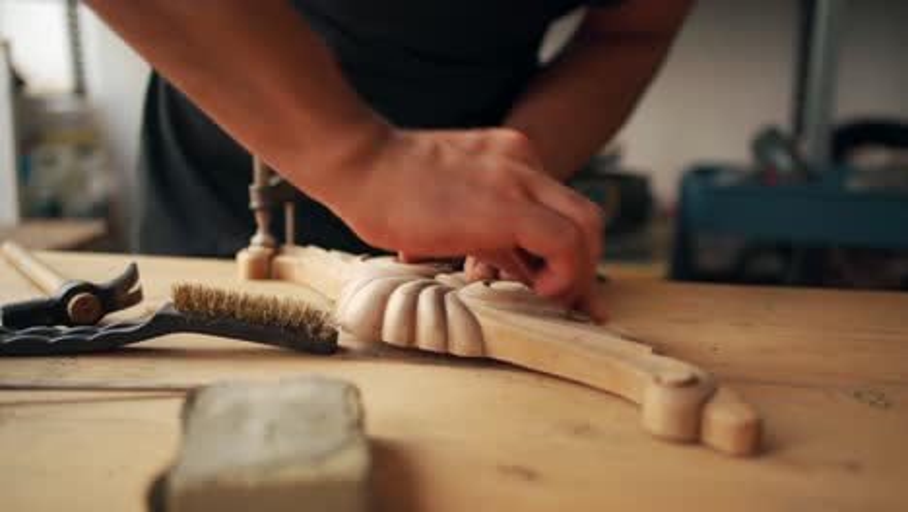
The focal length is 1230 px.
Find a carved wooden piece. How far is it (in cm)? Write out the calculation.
Pixel: (520, 340)
Endpoints: (280, 255), (757, 421)
Span in the image = √((757 - 280)² + (421 - 255)²) = 505 px
Actual span ≈ 31.7 cm
Distance from the camera = focal length · actual span / span in the image = 1230 · 31.7 / 505 = 77.2 cm
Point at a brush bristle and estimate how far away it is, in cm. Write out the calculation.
Pixel: (255, 311)
Endpoints: (173, 293), (336, 326)
Span in the image = √((336 - 173)² + (326 - 293)²) = 166 px
Actual span ≈ 10.6 cm
Distance from the camera = focal length · actual span / span in the image = 1230 · 10.6 / 166 = 78.5 cm
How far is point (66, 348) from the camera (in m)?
0.76
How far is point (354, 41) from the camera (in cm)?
104.8
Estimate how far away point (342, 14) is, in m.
1.02
